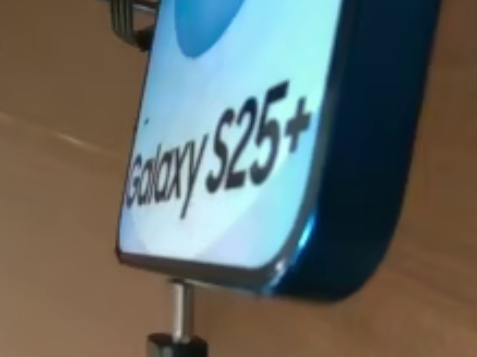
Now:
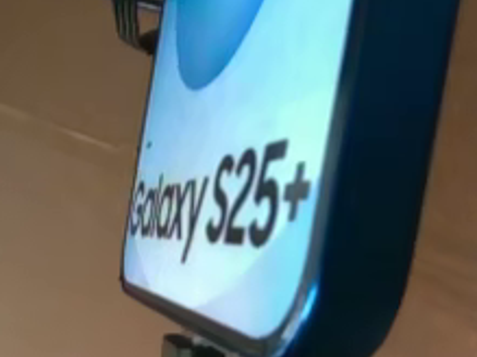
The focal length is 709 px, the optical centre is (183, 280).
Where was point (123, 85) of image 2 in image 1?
[118, 88]
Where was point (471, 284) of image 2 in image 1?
[463, 282]
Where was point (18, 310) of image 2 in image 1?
[4, 314]
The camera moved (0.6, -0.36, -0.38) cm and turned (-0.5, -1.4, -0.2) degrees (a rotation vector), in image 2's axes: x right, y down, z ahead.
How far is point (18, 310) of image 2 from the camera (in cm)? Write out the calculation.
Same point in image 1: (4, 314)
Lens distortion: small
With the camera's turn undone = (4, 314) rotated by (0.5, 1.4, 0.2) degrees = (22, 307)
Disparity in x = 22 - 18 = 4 px, too small to triangulate
Depth by eye ≈ 86.7 cm
